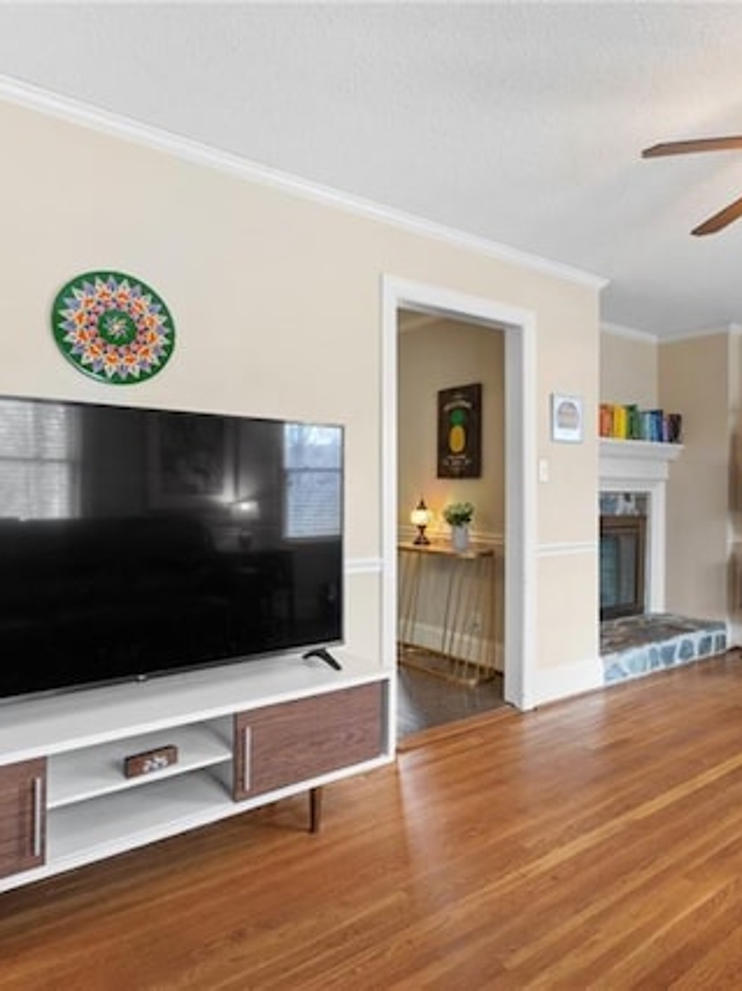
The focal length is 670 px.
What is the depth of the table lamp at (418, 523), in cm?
467.8
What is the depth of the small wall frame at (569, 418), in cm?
382.2
